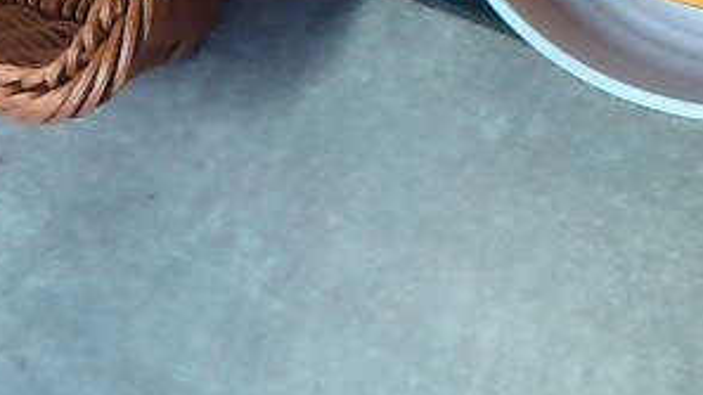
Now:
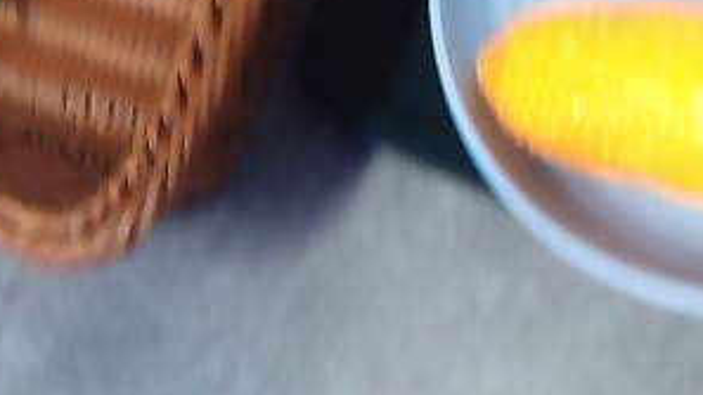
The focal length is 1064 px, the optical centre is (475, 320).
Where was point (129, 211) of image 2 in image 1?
[106, 59]
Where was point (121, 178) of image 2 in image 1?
[96, 24]
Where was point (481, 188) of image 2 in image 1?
[480, 14]
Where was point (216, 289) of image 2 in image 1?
[210, 143]
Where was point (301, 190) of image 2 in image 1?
[291, 32]
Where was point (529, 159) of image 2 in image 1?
out of view
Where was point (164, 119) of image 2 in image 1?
out of view
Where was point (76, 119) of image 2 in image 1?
out of view
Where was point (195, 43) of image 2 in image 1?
out of view
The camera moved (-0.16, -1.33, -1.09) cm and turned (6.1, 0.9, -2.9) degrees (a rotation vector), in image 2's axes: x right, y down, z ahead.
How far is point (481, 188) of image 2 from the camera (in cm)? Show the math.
Match in image 1: (480, 14)
Lens distortion: small
Corrected for the turn = (480, 14) rotated by (-6.1, -0.9, 2.9) degrees = (476, 134)
Parallax in y = 134 - 188 = -54 px
Pixels from centre = 134 - 320 = -186 px
Depth = (focal length * move down - pixels from centre * move ahead) / parallax = (1064 * (-1.33) - (-186) * (-1.09)) / (-54) = (-1415.12 - 202.74) / (-54) = -1617.86 / (-54) = 30.0 cm
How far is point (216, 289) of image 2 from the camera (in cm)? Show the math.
Match in image 1: (210, 143)
Lens distortion: small
Corrected for the turn = (210, 143) rotated by (-6.1, -0.9, 2.9) degrees = (202, 244)
Parallax in y = 244 - 289 = -45 px
Pixels from centre = 244 - 320 = -76 px
Depth = (focal length * move down - pixels from centre * move ahead) / parallax = (1064 * (-1.33) - (-76) * (-1.09)) / (-45) = (-1415.12 - 82.84) / (-45) = -1497.96 / (-45) = 33.3 cm
